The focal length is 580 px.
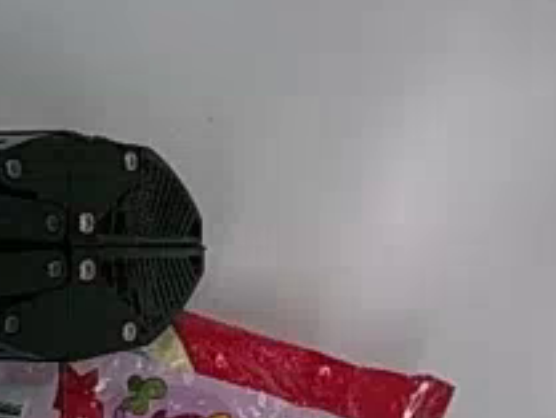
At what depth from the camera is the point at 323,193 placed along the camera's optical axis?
0.927 ft

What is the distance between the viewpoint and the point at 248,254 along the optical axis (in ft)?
0.856

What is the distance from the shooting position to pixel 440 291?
12.45 inches

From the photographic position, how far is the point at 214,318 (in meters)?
0.249

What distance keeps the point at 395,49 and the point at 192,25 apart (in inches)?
4.46

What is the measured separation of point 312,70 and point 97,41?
0.097 metres

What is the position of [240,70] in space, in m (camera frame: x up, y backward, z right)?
(0.061, -0.267, -0.015)

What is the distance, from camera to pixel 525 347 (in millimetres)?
351

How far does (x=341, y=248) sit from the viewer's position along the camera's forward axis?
285 mm

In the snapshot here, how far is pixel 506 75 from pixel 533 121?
0.037 m

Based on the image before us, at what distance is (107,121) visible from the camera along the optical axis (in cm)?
23.7

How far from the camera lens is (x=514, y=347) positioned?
0.345m

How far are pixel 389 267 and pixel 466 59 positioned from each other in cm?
14.0

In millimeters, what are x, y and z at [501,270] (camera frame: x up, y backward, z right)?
(-38, -344, 140)

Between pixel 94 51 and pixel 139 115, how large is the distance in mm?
28

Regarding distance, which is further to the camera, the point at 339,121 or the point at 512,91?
the point at 512,91

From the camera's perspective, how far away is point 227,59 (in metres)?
0.264

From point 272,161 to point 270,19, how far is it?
6.5cm

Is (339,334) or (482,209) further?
(482,209)

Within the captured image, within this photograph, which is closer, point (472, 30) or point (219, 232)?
point (219, 232)

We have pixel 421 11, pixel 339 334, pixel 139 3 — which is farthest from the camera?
pixel 421 11

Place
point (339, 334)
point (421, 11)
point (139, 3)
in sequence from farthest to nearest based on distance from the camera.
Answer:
point (421, 11), point (339, 334), point (139, 3)

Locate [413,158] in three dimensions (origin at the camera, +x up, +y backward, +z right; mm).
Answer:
(28, -314, 75)
